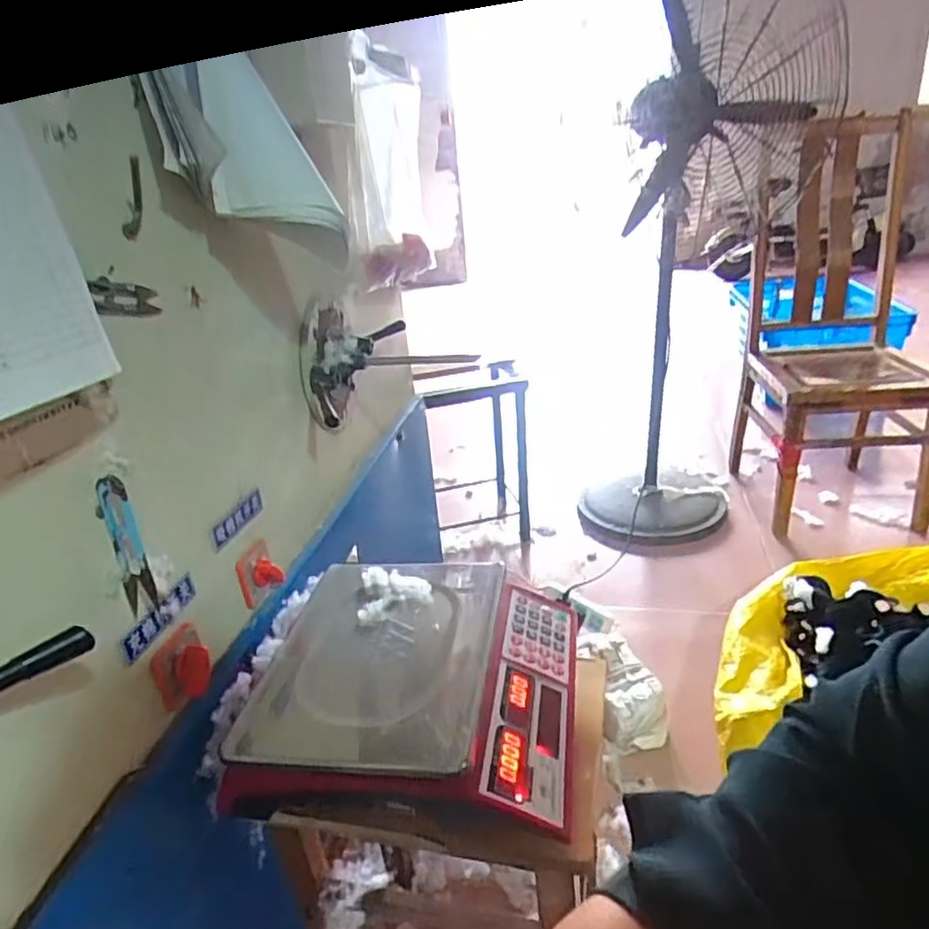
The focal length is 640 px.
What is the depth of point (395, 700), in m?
0.632
